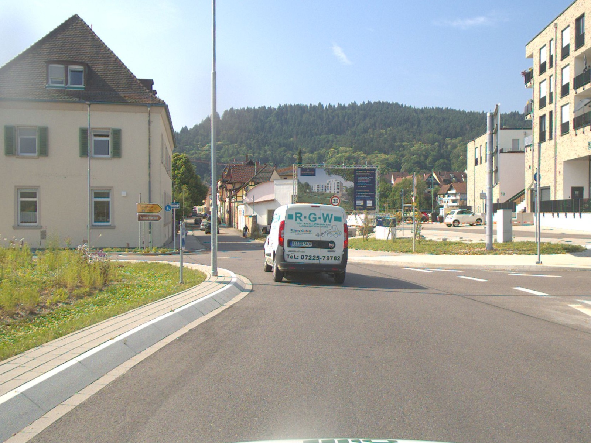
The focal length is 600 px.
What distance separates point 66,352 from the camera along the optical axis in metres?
6.07

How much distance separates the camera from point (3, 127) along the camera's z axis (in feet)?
119

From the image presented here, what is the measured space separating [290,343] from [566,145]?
48459 mm

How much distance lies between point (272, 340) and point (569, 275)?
41.1 feet

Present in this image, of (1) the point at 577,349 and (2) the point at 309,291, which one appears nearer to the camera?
(1) the point at 577,349

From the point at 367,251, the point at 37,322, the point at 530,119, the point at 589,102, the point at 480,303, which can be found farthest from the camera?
the point at 530,119

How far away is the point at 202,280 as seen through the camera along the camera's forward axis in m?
13.0

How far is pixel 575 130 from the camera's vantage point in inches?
1863

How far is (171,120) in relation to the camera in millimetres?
42760

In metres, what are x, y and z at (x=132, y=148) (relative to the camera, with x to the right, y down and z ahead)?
(-10.18, -4.35, 37.58)

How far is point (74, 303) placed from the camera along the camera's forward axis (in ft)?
34.8

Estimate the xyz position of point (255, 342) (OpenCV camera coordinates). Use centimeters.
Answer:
(-49, 141, 733)

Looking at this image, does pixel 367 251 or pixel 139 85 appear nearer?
pixel 367 251

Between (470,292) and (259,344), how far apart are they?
7.36 metres

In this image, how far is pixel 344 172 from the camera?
45.1m

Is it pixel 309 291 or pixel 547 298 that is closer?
pixel 547 298

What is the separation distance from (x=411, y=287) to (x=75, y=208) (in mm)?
28086

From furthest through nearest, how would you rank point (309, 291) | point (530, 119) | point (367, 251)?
point (530, 119), point (367, 251), point (309, 291)

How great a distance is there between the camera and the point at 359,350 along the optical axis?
23.1ft

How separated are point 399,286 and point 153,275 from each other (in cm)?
691

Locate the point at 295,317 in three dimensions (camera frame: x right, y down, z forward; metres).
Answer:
(0.00, 1.41, 9.23)

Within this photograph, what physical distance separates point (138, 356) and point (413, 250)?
19.9m

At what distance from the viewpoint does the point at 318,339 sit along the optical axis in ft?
25.0
